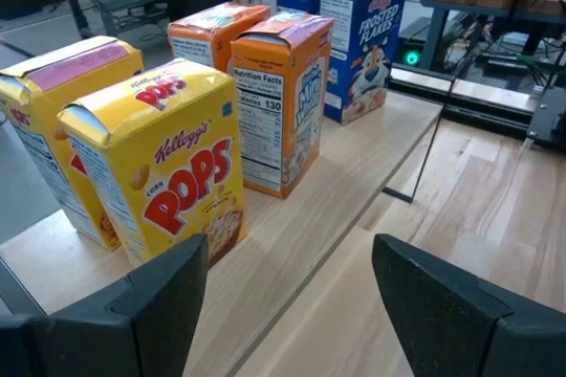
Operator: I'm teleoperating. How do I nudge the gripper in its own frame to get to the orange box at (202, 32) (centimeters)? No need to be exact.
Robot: Left by 5 cm / up by 8 cm / forward by 15 cm
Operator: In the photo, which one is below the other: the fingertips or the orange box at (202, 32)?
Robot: The fingertips
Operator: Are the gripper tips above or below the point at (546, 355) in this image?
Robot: Above
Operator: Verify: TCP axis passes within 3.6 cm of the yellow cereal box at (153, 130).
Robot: No
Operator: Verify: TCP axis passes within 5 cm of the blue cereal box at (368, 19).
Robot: No
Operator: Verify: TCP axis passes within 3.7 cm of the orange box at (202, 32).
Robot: No
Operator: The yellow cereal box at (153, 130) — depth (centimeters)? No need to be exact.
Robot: ~14 cm
